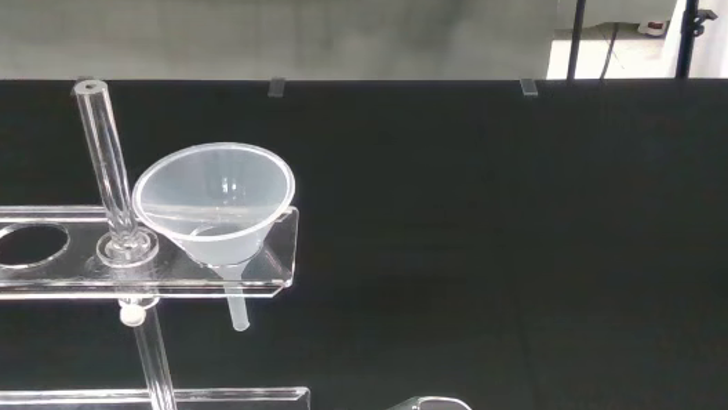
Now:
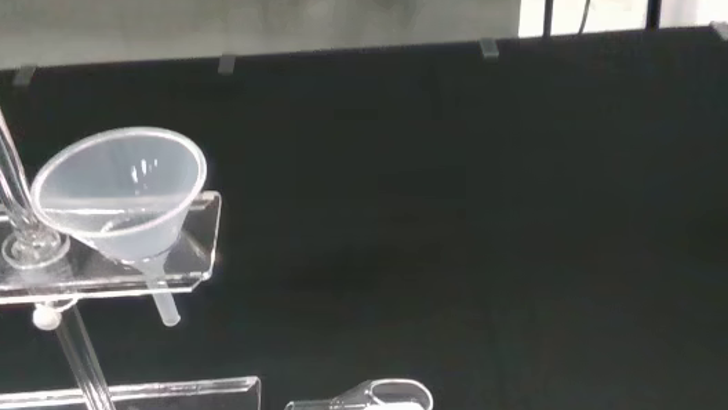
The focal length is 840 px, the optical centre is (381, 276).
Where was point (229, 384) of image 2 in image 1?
[280, 393]
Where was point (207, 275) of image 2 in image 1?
[289, 283]
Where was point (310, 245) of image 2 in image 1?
[357, 265]
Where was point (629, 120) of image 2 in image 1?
[663, 165]
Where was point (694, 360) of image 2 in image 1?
[726, 397]
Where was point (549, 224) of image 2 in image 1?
[586, 259]
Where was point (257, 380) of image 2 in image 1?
[306, 390]
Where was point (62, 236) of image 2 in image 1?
[153, 240]
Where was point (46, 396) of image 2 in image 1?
[106, 394]
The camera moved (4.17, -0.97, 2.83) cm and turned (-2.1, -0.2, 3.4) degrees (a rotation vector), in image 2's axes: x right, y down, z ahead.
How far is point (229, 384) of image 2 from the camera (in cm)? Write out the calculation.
Same point in image 1: (280, 393)
Lens distortion: small
With the camera's turn undone = (280, 393) rotated by (2.1, 0.2, -3.4) degrees = (290, 367)
Shift in x = 290 - 229 = 61 px
Pixels from centre = 290 - 381 = -91 px
Depth = (focal length * move right - pixels from centre * move ahead) / shift = (840 * 4.17 - (-91) * 2.83) / 61 = (3502.8 - (-257.53)) / 61 = 3760.33 / 61 = 61.6 cm
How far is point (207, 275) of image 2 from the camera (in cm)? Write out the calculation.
Same point in image 1: (289, 283)
Lens distortion: small
With the camera's turn undone = (289, 283) rotated by (2.1, 0.2, -3.4) degrees = (292, 258)
Shift in x = 292 - 207 = 85 px
Pixels from centre = 292 - 381 = -89 px
Depth = (focal length * move right - pixels from centre * move ahead) / shift = (840 * 4.17 - (-89) * 2.83) / 85 = (3502.8 - (-251.87)) / 85 = 3754.67 / 85 = 44.2 cm
